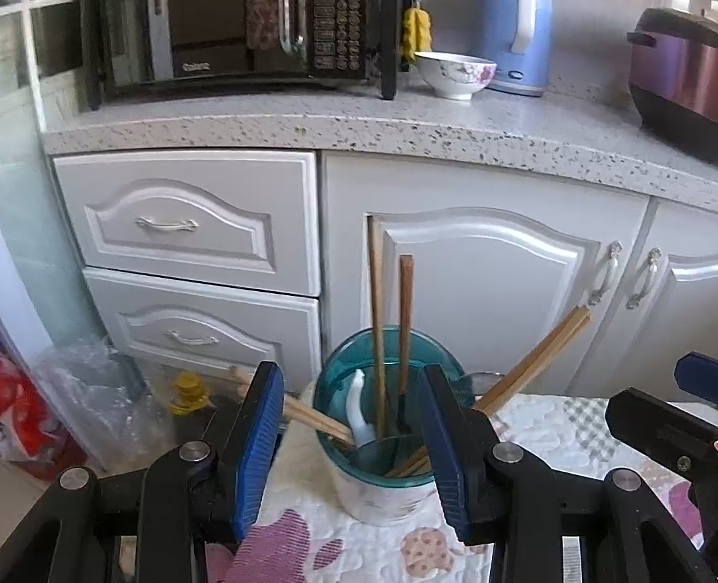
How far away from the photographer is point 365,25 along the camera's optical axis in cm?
44.9

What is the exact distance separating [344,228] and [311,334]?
7.04 inches

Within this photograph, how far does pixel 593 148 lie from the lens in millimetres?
405

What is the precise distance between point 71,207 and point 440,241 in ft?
1.978

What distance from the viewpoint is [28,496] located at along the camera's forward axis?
69.9 centimetres

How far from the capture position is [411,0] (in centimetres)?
58.2

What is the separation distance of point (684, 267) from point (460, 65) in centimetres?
44.9

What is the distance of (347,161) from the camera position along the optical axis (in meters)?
0.482

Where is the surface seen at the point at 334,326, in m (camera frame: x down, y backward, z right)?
(0.056, -0.654, -0.039)

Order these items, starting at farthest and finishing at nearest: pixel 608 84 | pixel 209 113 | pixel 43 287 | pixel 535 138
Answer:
pixel 608 84 > pixel 43 287 > pixel 209 113 > pixel 535 138

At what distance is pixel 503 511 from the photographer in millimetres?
68

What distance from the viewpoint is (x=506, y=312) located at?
0.582 m

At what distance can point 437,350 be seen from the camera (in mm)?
317

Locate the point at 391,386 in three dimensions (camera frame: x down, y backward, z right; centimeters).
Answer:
(7.8, -33.1, 2.6)

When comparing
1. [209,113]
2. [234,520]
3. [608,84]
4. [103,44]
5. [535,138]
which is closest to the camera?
[234,520]

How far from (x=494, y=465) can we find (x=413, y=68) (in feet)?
2.661

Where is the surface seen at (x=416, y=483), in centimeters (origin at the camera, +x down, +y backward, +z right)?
(12.5, -24.6, 3.8)

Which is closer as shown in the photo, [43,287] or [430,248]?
[430,248]

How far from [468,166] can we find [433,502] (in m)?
0.365

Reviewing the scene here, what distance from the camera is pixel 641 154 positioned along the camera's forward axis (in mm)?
414

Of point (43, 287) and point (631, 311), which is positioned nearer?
point (631, 311)

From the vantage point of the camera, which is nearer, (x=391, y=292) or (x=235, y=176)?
(x=235, y=176)

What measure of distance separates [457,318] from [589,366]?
0.269 m
